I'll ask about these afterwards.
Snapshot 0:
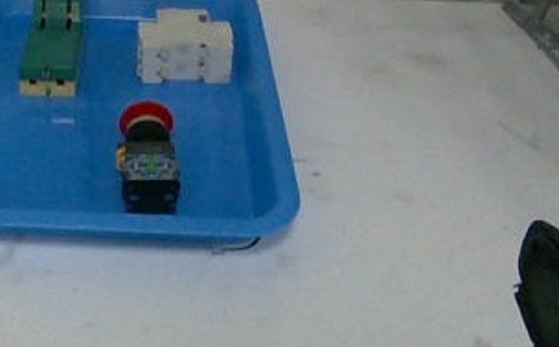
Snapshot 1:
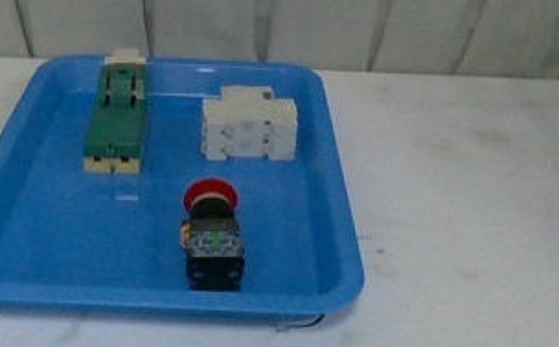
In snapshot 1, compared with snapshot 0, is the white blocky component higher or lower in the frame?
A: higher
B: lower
B: lower
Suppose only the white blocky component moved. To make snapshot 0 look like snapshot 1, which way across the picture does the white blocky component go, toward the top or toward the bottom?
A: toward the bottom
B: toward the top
A: toward the bottom
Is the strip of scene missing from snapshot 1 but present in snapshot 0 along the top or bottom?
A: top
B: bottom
B: bottom
